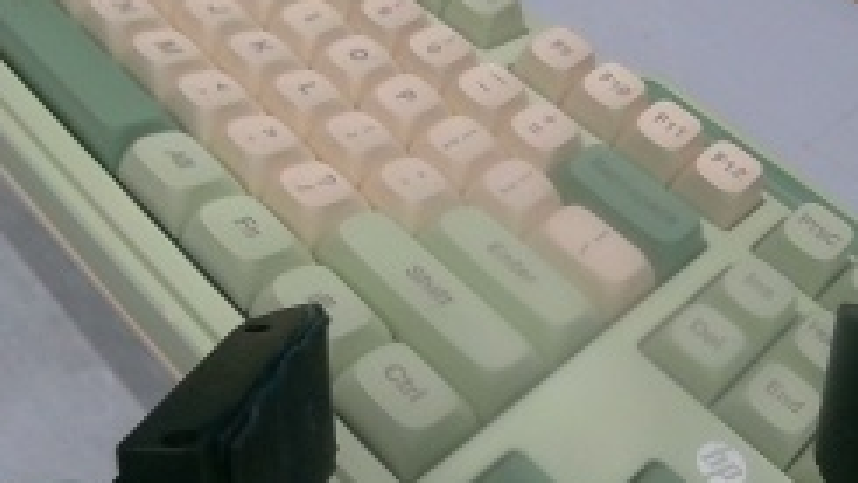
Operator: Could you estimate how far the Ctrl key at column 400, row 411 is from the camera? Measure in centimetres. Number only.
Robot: 13.2
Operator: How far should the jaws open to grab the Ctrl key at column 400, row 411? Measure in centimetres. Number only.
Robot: 2.2
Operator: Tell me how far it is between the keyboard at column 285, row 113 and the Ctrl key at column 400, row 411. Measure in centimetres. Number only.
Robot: 8.6
